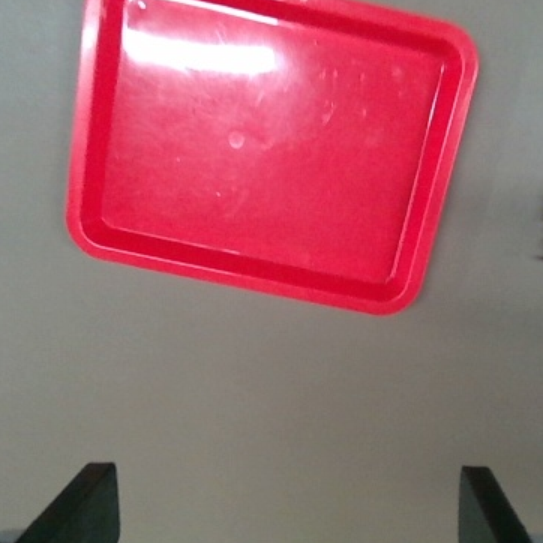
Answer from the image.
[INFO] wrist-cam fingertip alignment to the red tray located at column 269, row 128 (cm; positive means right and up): (-4.2, 16.9)
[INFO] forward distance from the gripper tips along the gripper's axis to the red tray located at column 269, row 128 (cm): 38.6
